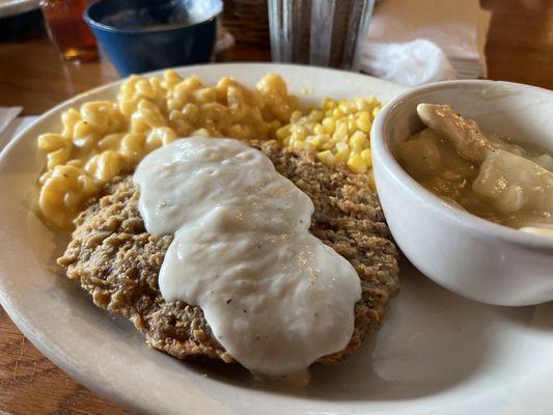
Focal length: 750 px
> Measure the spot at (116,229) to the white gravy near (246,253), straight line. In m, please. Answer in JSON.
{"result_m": 0.064}
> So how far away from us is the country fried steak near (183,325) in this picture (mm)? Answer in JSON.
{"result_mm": 295}
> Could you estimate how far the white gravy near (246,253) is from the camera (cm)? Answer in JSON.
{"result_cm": 30.0}
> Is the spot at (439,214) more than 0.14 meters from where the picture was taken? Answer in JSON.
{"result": true}
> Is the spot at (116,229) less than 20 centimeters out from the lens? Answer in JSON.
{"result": false}
